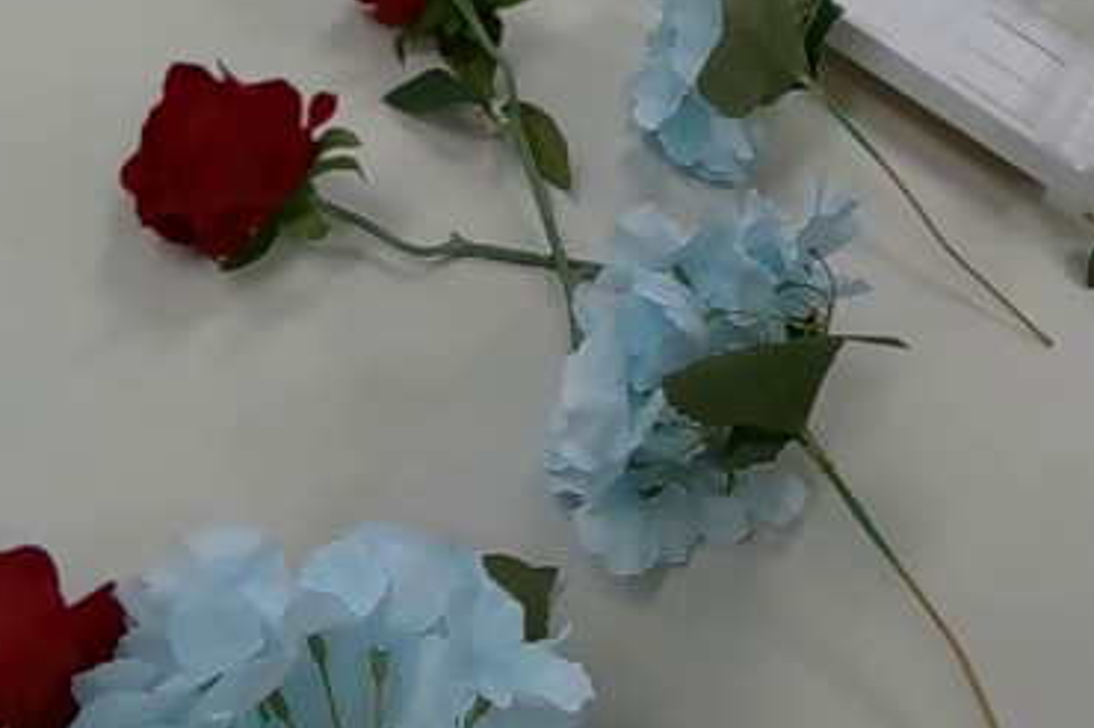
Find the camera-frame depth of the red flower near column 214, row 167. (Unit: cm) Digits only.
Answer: 44.3
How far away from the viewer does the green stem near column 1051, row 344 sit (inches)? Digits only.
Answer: 24.8
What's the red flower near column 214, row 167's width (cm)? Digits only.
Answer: 6.6
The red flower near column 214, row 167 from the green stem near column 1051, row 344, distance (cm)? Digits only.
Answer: 43.9
